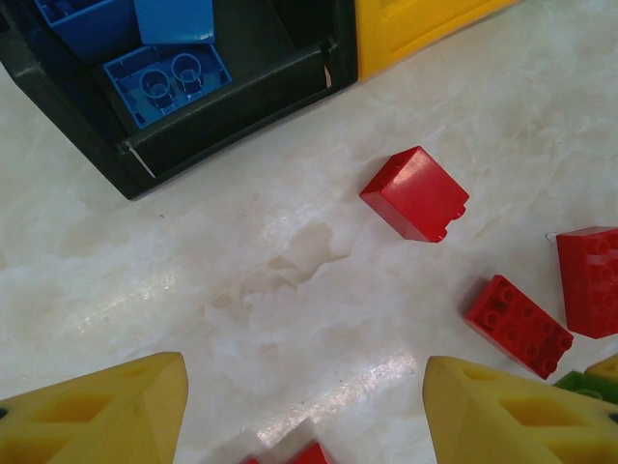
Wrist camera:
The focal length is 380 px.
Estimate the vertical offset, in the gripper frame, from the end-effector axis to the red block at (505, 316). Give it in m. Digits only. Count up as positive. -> -0.06
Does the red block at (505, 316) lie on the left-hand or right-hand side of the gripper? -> right
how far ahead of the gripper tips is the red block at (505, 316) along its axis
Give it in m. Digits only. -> 0.10
